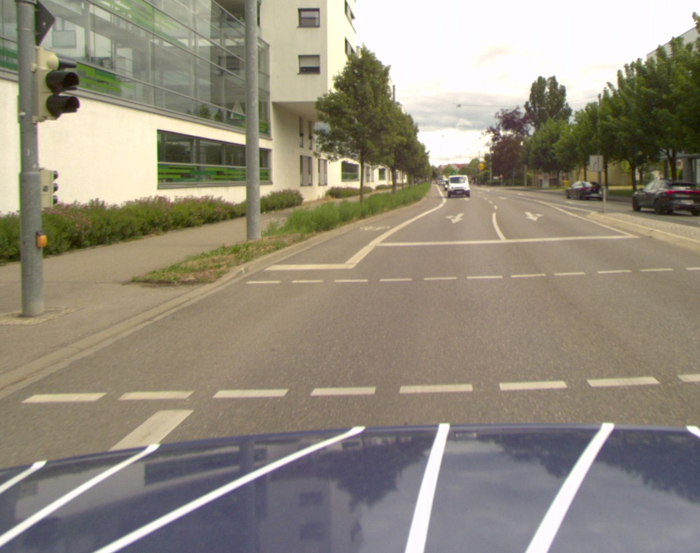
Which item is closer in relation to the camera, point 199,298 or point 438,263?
point 199,298

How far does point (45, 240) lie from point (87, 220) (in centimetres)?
150

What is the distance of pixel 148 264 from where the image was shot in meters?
11.3

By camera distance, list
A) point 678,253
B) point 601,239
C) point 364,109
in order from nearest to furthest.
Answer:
point 678,253, point 601,239, point 364,109

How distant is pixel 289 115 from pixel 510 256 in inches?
1018

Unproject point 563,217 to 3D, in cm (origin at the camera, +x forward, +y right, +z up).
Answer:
(1780, 843, 219)

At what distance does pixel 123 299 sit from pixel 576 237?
32.1 ft

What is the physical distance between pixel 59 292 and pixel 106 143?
845 centimetres

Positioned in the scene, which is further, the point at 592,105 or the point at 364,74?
the point at 592,105

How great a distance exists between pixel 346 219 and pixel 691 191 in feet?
43.0

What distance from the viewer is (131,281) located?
959 cm

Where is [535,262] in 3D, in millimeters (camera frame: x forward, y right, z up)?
(8905, 3582, 217)

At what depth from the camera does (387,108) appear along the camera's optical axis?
2149cm

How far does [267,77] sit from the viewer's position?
29038 millimetres

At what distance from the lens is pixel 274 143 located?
29774mm

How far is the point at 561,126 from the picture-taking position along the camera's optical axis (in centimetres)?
6194

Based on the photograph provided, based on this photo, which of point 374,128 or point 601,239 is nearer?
point 601,239

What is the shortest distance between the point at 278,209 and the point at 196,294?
18802mm

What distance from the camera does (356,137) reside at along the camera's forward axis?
69.6 ft

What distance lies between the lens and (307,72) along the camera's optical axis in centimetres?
3309

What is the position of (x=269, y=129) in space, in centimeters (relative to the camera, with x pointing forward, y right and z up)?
(2934, -457, 882)

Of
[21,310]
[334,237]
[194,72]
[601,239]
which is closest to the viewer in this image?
[21,310]

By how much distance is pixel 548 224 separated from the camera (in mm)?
15274
